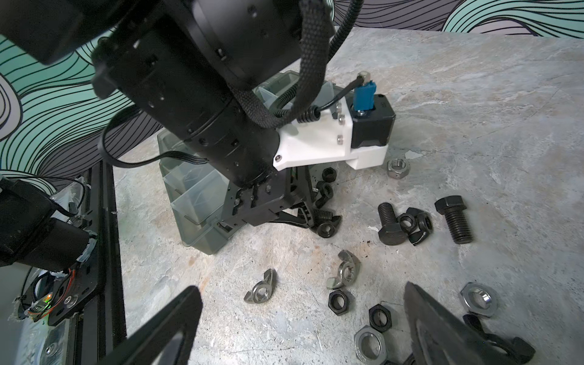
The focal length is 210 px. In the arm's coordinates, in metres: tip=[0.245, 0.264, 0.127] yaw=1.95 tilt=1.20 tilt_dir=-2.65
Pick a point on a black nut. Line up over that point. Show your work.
Black nut: pixel (382, 325)
Spot straight below the gripper: (335, 332)
Gap right in the picture ≈ 0.041 m
Gap up in the picture ≈ 0.003 m
Picture right, in the arm's axes = (cos(yaw), sin(yaw)) = (cos(1.95), sin(1.95)) = (-0.370, 0.929)
Picture up, in the arm's axes = (-sin(yaw), cos(yaw)) = (-0.929, -0.370)
Move = gap right * picture right + gap up * picture up = 0.041 * (-0.370, 0.929) + 0.003 * (-0.929, -0.370) = (-0.018, 0.037) m
Goal = tip + move = (0.245, 0.264) + (-0.018, 0.037) = (0.227, 0.301) m
Length of the move = sqrt((-0.018)^2 + 0.037^2) = 0.041 m
Lined up before moving (within 0.02 m)? 0.041 >= 0.02, so no
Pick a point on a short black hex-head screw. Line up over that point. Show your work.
Short black hex-head screw: pixel (449, 206)
Spot straight below the gripper: (335, 332)
Gap right in the picture ≈ 0.124 m
Gap up in the picture ≈ 0.086 m
Picture right, in the arm's axes = (cos(yaw), sin(yaw)) = (cos(1.95), sin(1.95)) = (-0.370, 0.929)
Picture up, in the arm's axes = (-sin(yaw), cos(yaw)) = (-0.929, -0.370)
Move = gap right * picture right + gap up * picture up = 0.124 * (-0.370, 0.929) + 0.086 * (-0.929, -0.370) = (-0.126, 0.083) m
Goal = tip + move = (0.245, 0.264) + (-0.126, 0.083) = (0.119, 0.347) m
Length of the move = sqrt((-0.126)^2 + 0.083^2) = 0.151 m
Lined up before moving (within 0.02 m)? 0.151 >= 0.02, so no
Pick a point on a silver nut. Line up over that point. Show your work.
Silver nut: pixel (479, 300)
Spot straight below the gripper: (335, 332)
Gap right in the picture ≈ 0.119 m
Gap up in the picture ≈ 0.014 m
Picture right, in the arm's axes = (cos(yaw), sin(yaw)) = (cos(1.95), sin(1.95)) = (-0.370, 0.929)
Picture up, in the arm's axes = (-sin(yaw), cos(yaw)) = (-0.929, -0.370)
Move = gap right * picture right + gap up * picture up = 0.119 * (-0.370, 0.929) + 0.014 * (-0.929, -0.370) = (-0.057, 0.105) m
Goal = tip + move = (0.245, 0.264) + (-0.057, 0.105) = (0.188, 0.369) m
Length of the move = sqrt((-0.057)^2 + 0.105^2) = 0.119 m
Lined up before moving (within 0.02 m)? 0.119 >= 0.02, so no
